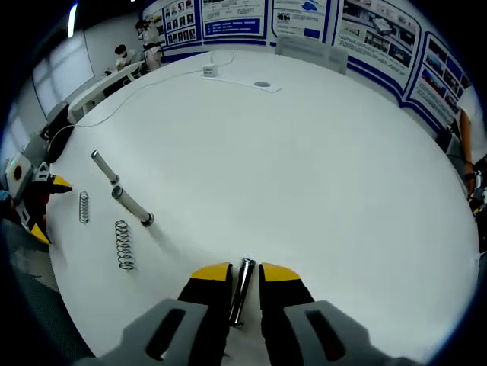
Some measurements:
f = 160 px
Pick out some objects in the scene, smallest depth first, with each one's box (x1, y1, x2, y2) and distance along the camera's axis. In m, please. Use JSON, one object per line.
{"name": "silver metal cylinder", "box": [230, 258, 256, 328], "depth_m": 0.115}
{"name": "metal spring", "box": [115, 220, 135, 271], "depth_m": 0.118}
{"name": "silver metal cylinder", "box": [112, 186, 154, 226], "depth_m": 0.137}
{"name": "white plastic strip", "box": [201, 73, 282, 93], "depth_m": 0.340}
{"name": "white power adapter", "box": [203, 63, 218, 77], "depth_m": 0.351}

